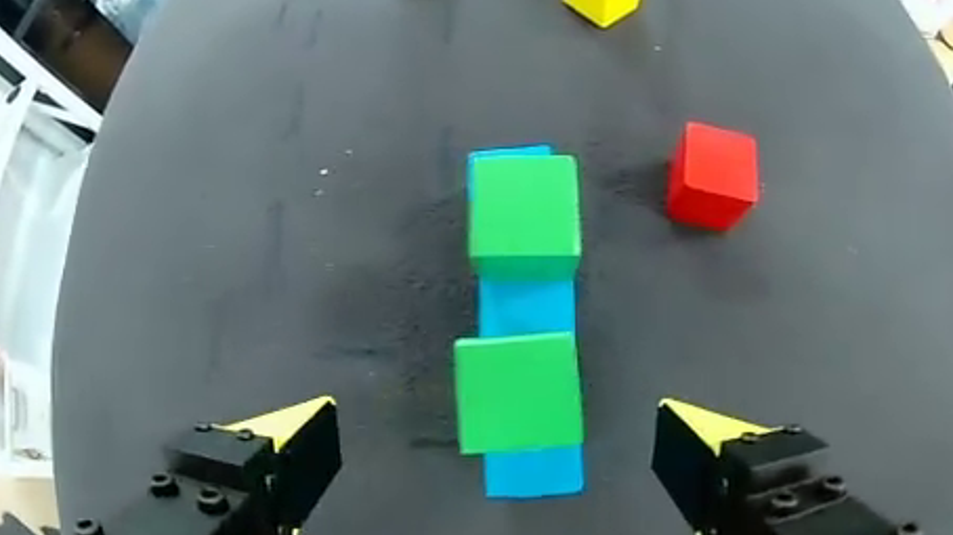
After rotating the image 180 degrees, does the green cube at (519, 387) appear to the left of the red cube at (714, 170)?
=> No.
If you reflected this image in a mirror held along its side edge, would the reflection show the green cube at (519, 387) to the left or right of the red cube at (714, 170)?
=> Right.
